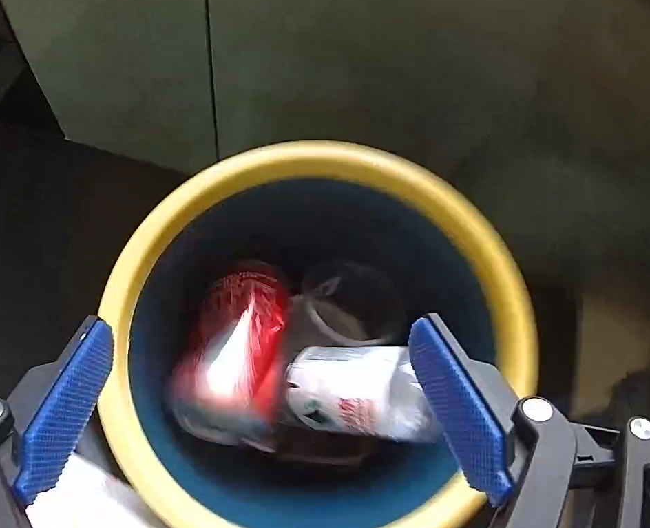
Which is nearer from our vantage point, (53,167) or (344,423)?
(344,423)

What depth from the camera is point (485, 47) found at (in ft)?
1.381

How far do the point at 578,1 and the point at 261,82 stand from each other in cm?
44.1

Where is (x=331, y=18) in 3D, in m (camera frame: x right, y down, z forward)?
(0.016, -0.283, 0.435)

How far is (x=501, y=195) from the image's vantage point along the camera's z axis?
2.223 ft

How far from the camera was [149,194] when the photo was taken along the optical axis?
879mm

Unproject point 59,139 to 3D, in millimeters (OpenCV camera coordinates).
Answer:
(-667, -306, 887)

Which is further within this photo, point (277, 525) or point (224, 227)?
point (224, 227)

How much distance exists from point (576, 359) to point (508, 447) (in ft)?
3.696

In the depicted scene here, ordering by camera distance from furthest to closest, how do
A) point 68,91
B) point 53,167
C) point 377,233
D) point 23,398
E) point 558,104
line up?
1. point 53,167
2. point 68,91
3. point 558,104
4. point 377,233
5. point 23,398

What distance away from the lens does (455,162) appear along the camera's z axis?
63.2 cm

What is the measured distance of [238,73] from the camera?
55.3 cm

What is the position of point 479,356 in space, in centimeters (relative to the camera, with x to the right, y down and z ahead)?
(9.7, 5.9, 24.8)

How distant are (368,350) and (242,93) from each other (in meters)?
0.480

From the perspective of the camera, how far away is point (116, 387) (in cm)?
18.9

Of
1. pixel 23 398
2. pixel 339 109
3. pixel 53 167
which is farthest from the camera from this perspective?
pixel 53 167

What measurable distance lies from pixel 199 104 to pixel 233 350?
0.524m

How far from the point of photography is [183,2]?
0.441 meters

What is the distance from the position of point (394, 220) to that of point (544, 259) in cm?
72.1

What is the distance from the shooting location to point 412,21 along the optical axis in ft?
1.361

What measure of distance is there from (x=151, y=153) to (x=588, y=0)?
2.734 ft

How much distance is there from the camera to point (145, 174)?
0.893 meters

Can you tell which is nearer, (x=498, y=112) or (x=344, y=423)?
(x=344, y=423)
